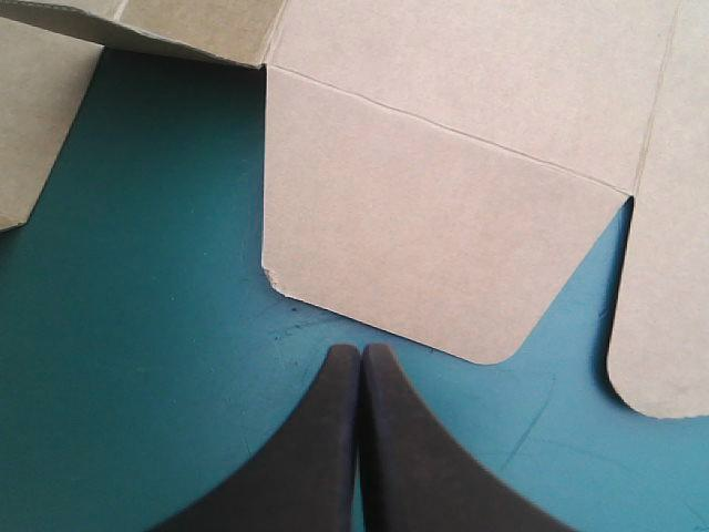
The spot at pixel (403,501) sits 65 mm from the camera.
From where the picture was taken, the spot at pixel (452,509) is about 63 mm away.
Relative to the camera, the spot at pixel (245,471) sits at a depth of 72 mm.
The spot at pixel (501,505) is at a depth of 65 mm.
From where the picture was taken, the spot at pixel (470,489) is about 69 mm away.
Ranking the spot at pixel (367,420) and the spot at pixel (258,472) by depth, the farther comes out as the spot at pixel (367,420).
